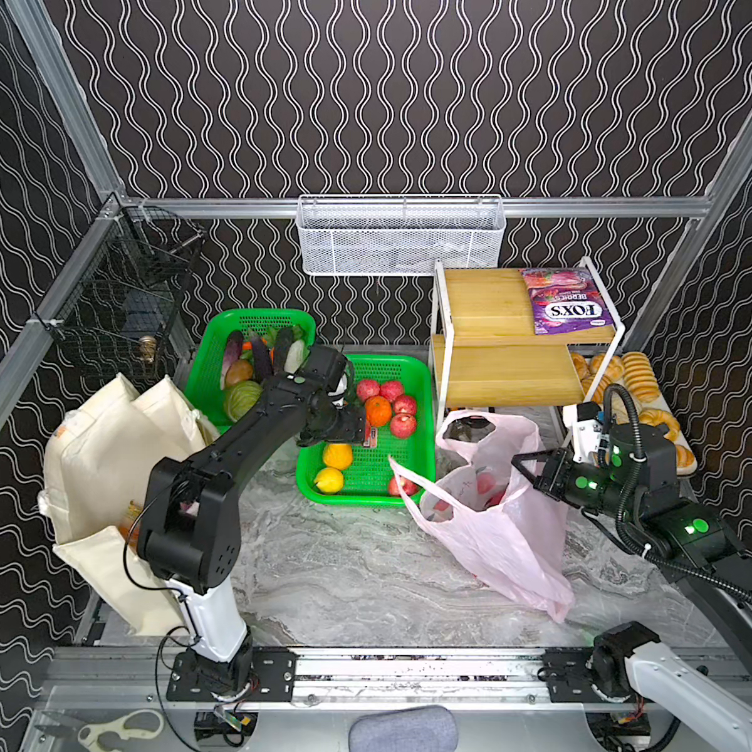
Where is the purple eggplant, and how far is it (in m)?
(234, 349), 1.173 m
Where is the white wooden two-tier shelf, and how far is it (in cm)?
(501, 339), 79.0 cm
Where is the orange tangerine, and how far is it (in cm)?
(379, 408), 103.0 cm
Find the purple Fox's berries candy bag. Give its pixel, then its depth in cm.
(563, 300), 79.8 cm
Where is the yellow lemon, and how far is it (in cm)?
(329, 479), 92.9 cm
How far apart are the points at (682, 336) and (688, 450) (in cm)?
26.0
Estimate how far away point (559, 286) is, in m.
0.82
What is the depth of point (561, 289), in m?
0.81
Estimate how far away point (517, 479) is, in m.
0.71
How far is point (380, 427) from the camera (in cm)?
104.6
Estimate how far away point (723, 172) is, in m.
0.90
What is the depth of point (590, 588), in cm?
85.2
